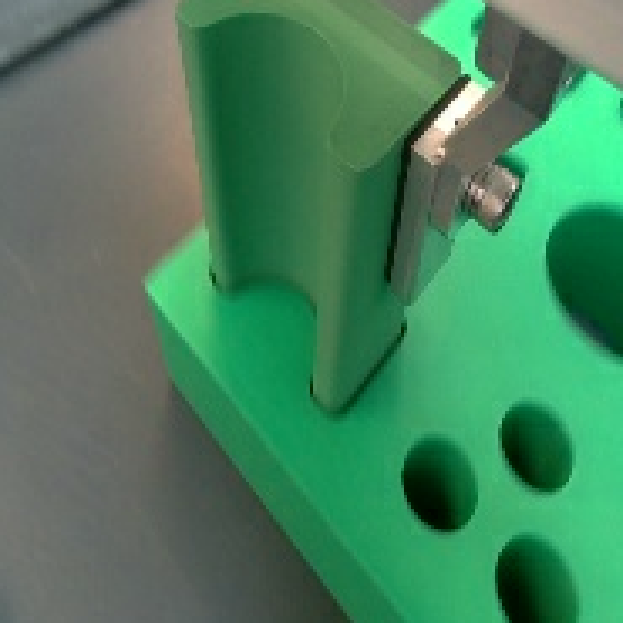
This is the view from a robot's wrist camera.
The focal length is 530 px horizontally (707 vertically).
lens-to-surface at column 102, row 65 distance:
0.31 m.
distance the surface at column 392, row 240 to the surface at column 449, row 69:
0.03 m.
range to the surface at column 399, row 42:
0.12 m.
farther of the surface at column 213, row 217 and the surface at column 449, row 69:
The surface at column 213, row 217.
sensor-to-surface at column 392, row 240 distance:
0.13 m.
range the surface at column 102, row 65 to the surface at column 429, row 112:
0.26 m.
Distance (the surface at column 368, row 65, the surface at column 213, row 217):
0.07 m.
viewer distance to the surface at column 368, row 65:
0.11 m.
